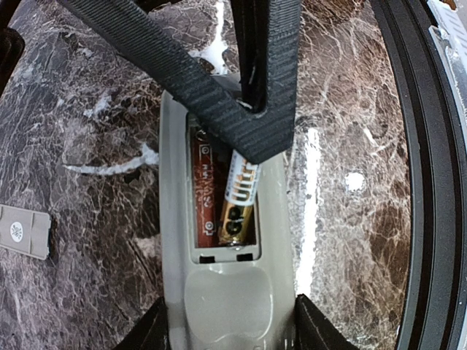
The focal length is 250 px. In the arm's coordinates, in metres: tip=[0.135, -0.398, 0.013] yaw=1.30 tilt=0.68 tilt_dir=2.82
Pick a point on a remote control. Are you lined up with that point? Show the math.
Remote control: at (226, 292)
Spot straight below the gripper: (233, 308)
Gap right in the image ≈ -0.003 m
Gap up in the image ≈ 0.011 m
Image right, in the arm's axes = (cos(yaw), sin(yaw)) = (cos(1.30), sin(1.30)) = (0.267, 0.964)
Image up, in the arm's axes = (-sin(yaw), cos(yaw)) = (-0.964, 0.267)
Move = gap right × image right + gap up × image up = -0.003 × (0.267, 0.964) + 0.011 × (-0.964, 0.267) = (-0.011, 0.000) m
Goal = tip + move = (0.135, -0.398) + (-0.011, 0.000) = (0.124, -0.398) m
Distance to move = √((-0.011)² + 0.000²) = 0.011 m
Lined up (within 0.02 m)? 0.011 < 0.02, so yes
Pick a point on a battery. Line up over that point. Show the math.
Battery: at (240, 200)
Spot straight below the gripper: (233, 308)
Gap right in the image ≈ 0.002 m
Gap up in the image ≈ 0.041 m
Image right, in the arm's axes = (cos(yaw), sin(yaw)) = (cos(1.30), sin(1.30)) = (0.267, 0.964)
Image up, in the arm's axes = (-sin(yaw), cos(yaw)) = (-0.964, 0.267)
Move = gap right × image right + gap up × image up = 0.002 × (0.267, 0.964) + 0.041 × (-0.964, 0.267) = (-0.039, 0.013) m
Goal = tip + move = (0.135, -0.398) + (-0.039, 0.013) = (0.096, -0.385) m
Distance to move = √((-0.039)² + 0.013²) = 0.041 m
Lined up before the move (within 0.02 m)? 0.041 ≥ 0.02, so no
